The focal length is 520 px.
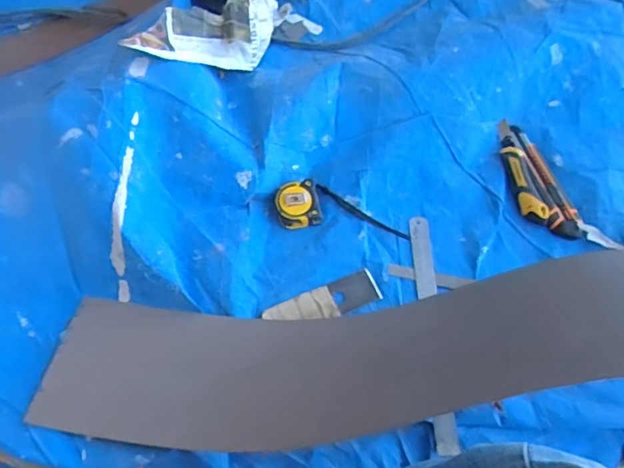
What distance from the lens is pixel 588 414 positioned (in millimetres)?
677

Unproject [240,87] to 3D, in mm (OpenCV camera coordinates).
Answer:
(-118, -240, 854)

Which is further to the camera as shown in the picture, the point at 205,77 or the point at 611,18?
the point at 611,18

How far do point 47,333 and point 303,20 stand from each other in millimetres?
666

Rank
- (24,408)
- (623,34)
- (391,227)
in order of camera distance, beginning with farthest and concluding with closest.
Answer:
(623,34) > (391,227) > (24,408)

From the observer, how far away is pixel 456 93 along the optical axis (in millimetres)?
838

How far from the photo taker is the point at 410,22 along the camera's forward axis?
94.8 cm

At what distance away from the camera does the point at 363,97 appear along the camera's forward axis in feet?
2.73

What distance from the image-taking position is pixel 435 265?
0.76 m

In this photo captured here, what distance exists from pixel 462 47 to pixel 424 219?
310 mm

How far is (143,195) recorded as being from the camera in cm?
73.6

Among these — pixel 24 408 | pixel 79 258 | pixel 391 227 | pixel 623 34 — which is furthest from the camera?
pixel 623 34

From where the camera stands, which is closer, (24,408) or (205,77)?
(24,408)

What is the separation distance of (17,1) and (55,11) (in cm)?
9.2

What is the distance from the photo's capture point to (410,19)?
0.95m

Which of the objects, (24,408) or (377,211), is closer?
(24,408)

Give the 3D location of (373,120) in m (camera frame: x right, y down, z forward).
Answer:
(0.097, -0.180, 0.825)

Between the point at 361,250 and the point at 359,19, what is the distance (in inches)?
18.00

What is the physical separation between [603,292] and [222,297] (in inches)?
18.18

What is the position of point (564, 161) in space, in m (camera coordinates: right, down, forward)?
(0.405, -0.116, 0.835)

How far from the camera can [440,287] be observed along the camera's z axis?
738 mm

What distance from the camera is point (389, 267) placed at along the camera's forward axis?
755mm

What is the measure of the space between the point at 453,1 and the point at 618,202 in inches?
18.62
